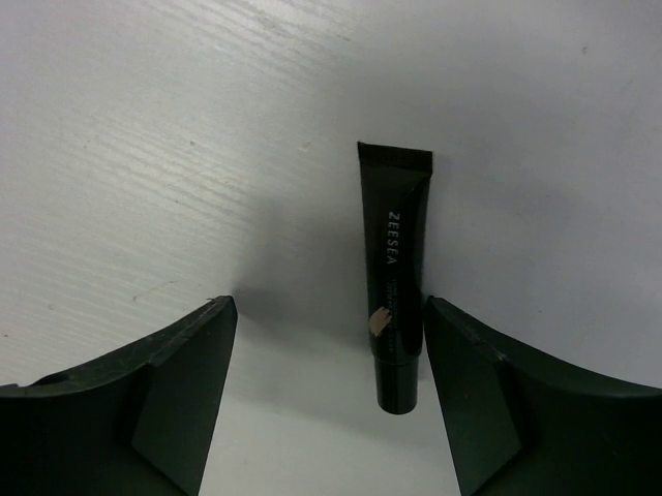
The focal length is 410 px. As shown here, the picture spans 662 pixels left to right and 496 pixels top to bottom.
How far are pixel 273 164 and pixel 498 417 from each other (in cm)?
9.5

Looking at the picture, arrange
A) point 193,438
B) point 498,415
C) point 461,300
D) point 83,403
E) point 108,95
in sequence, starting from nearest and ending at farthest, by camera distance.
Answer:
1. point 83,403
2. point 498,415
3. point 193,438
4. point 108,95
5. point 461,300

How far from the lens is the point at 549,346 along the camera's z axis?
152mm

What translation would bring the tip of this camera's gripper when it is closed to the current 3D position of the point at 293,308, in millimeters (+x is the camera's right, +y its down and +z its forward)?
(-13, 2, 4)

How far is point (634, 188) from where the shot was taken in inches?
5.00

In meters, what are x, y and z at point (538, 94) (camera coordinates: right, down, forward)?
(0.062, -0.044, 0.118)

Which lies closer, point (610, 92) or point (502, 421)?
point (502, 421)

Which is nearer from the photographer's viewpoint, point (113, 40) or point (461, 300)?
point (113, 40)

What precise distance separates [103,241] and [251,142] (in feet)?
0.222

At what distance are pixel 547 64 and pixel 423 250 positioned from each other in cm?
6.5

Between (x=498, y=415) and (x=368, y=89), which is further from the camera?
(x=368, y=89)

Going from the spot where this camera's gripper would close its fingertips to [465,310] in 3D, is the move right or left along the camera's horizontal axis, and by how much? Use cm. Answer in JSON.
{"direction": "right", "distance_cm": 5.1}

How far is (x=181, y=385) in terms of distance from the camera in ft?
0.321

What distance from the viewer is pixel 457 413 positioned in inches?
4.28

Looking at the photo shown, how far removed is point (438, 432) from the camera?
6.82 inches

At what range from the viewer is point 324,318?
15.4 centimetres

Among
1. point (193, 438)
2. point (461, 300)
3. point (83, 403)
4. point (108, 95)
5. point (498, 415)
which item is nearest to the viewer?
point (83, 403)

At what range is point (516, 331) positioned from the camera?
15.0 centimetres

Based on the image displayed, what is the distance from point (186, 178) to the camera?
5.34 inches

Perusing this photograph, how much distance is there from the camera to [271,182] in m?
0.134

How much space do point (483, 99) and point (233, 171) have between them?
0.080m

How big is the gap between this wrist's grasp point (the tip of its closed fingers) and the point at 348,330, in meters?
0.015

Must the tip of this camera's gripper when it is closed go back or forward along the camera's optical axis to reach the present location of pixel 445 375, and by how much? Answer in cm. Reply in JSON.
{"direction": "back", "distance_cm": 2.9}

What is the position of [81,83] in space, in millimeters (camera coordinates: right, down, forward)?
(-77, -51, 126)

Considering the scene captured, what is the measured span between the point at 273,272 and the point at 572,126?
0.350ft

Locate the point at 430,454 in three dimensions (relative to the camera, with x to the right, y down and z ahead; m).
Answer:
(0.046, 0.092, 0.179)

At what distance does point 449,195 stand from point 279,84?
64 millimetres
